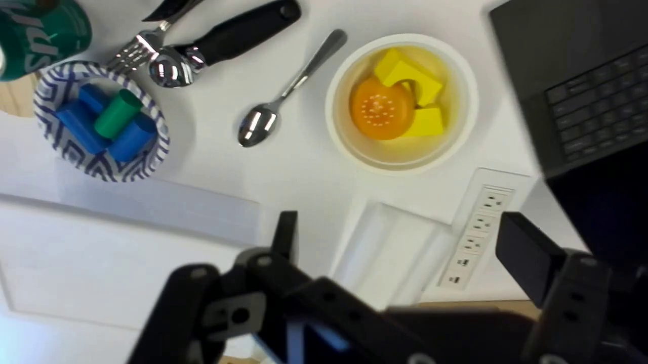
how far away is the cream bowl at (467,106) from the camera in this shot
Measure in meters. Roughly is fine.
0.40 m
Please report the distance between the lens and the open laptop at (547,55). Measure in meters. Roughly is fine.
0.41 m
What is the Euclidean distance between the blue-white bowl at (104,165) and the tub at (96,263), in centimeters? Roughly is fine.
12 cm
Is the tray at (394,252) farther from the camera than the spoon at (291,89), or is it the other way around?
the tray
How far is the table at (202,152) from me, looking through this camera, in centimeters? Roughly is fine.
49 cm
